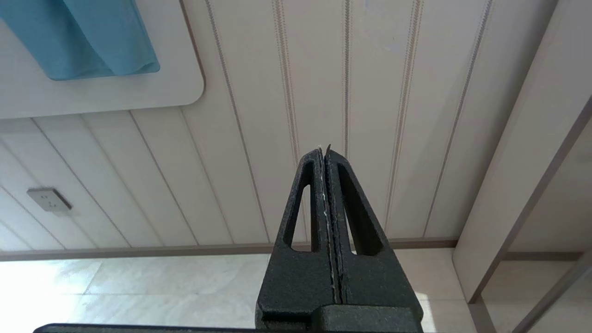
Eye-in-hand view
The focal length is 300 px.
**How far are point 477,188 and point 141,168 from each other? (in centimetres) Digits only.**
91.4

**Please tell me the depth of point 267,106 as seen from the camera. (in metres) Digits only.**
0.662

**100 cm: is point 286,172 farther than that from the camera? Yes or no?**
no

